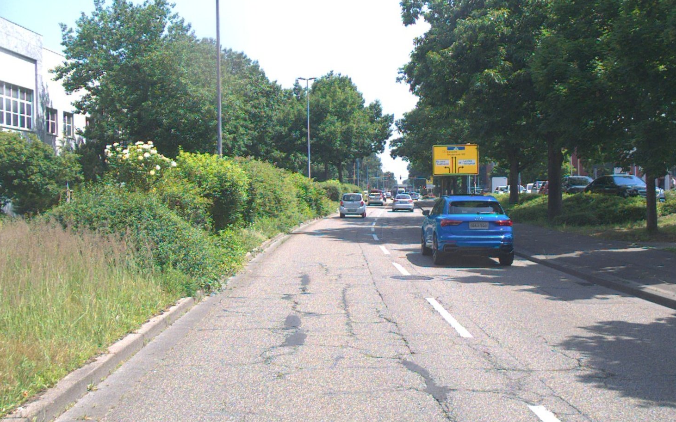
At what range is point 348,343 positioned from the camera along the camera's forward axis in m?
7.76

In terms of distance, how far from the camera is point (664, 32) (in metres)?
14.2

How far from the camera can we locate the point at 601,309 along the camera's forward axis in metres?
10.3

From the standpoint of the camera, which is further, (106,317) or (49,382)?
(106,317)

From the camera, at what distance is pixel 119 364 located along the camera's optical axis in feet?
21.7

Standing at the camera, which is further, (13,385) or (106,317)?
(106,317)

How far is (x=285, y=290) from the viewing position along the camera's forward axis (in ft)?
39.9

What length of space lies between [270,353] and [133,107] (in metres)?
54.0

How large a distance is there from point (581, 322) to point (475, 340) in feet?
6.45

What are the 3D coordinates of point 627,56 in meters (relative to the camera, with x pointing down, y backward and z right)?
(-3.24, -16.33, 6.37)

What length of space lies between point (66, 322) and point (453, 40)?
942 inches

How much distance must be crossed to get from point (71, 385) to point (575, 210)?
96.5 ft

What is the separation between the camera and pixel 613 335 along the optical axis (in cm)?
840

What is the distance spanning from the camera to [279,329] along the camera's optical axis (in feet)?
28.4

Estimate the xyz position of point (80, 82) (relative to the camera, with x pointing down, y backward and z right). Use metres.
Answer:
(-9.08, -55.31, -19.04)

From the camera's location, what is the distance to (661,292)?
11511 mm

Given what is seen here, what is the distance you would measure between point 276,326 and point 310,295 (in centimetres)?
293

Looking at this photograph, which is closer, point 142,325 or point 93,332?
point 93,332

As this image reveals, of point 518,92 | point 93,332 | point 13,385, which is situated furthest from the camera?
point 518,92

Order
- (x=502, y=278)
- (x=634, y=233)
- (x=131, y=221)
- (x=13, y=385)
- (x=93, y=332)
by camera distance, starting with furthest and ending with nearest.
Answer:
(x=634, y=233) → (x=502, y=278) → (x=131, y=221) → (x=93, y=332) → (x=13, y=385)

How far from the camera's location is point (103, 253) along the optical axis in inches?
348

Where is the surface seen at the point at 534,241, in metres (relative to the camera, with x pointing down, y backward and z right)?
(0.88, -22.21, 5.84)

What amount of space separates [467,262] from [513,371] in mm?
10895
